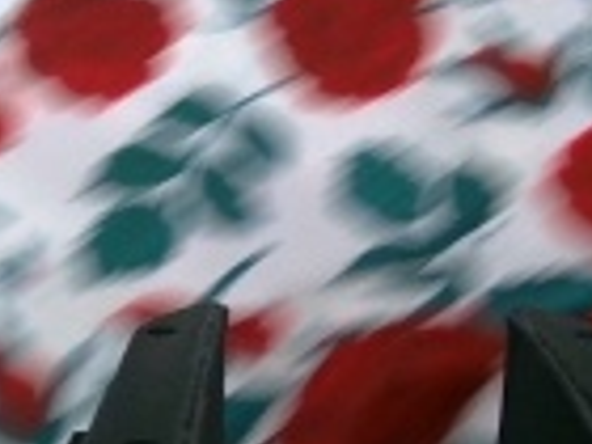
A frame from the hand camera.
Prompt: I want to know how far the spot at pixel (10, 217) is from the camera. Use meters.
Response: 0.16

Prompt: What is the depth value of the spot at pixel (74, 128), in meters?
Response: 0.17

Prompt: distance camera the spot at pixel (501, 365)
Use meters.
Response: 0.15

